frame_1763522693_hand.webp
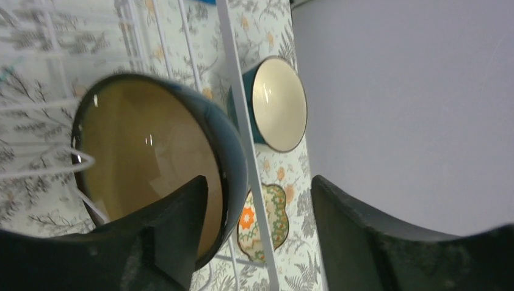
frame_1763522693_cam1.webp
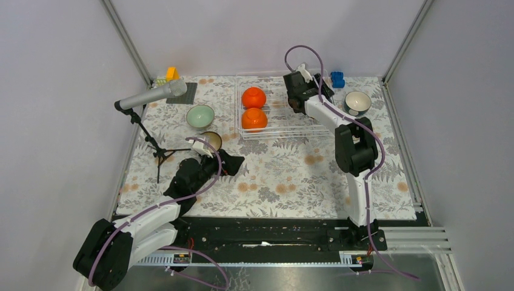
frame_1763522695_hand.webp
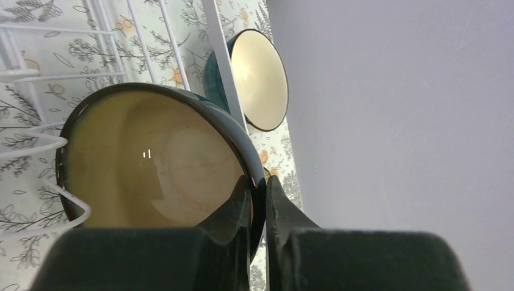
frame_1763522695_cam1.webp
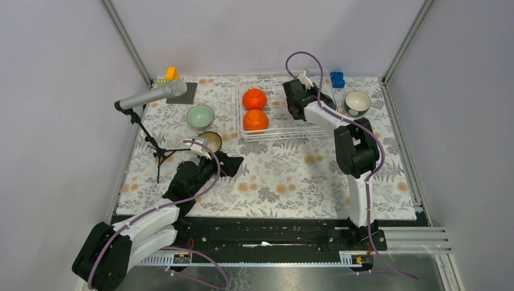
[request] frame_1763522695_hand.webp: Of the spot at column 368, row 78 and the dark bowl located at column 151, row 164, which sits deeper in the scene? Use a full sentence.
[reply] Of the two, the spot at column 368, row 78 and the dark bowl located at column 151, row 164, the farther is the spot at column 368, row 78.
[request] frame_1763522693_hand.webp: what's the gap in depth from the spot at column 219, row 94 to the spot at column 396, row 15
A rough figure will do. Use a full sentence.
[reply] The camera's distance to the spot at column 396, row 15 is greater than its distance to the spot at column 219, row 94 by 3 inches.
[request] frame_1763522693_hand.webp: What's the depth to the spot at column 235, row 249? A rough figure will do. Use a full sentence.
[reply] The camera sees the spot at column 235, row 249 at a depth of 13 inches.
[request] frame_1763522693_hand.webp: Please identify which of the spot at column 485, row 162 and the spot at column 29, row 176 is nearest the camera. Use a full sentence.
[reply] The nearer to the camera, of the spot at column 485, row 162 and the spot at column 29, row 176, is the spot at column 29, row 176.
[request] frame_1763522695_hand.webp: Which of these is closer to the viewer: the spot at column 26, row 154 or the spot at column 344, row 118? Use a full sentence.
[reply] Of the spot at column 344, row 118 and the spot at column 26, row 154, the one nearer the lens is the spot at column 26, row 154.
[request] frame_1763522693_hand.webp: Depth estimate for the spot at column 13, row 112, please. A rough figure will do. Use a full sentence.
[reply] Along the camera's viewing axis, the spot at column 13, row 112 is 7 inches out.
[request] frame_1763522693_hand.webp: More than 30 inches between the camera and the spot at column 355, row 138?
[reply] no
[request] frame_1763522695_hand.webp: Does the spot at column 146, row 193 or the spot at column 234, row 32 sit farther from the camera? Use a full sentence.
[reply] Seen from the camera, of the spot at column 146, row 193 and the spot at column 234, row 32 the further one is the spot at column 234, row 32.
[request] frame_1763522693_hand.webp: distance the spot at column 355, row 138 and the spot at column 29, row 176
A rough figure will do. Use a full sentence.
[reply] The spot at column 355, row 138 and the spot at column 29, row 176 are 18 inches apart.
